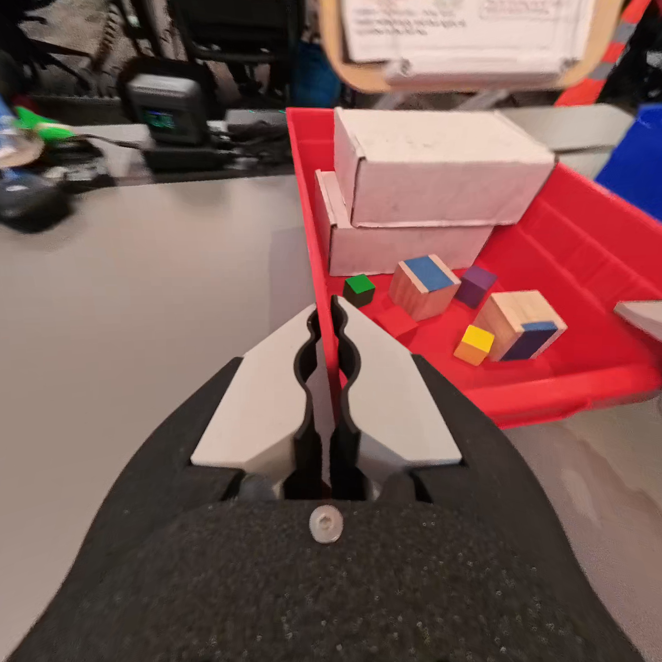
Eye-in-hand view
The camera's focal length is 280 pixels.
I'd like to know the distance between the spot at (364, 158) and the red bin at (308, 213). Approx. 68 mm.
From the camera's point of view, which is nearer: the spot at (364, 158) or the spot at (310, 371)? The spot at (310, 371).
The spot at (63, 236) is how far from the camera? Approx. 320 mm.
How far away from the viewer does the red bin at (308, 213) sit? Approx. 164 mm.
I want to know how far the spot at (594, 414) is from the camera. Approx. 237 mm.
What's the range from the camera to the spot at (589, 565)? Approx. 184 mm.
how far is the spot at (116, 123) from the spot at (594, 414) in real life Approx. 2548 mm.
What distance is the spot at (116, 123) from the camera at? Approx. 1726 mm.
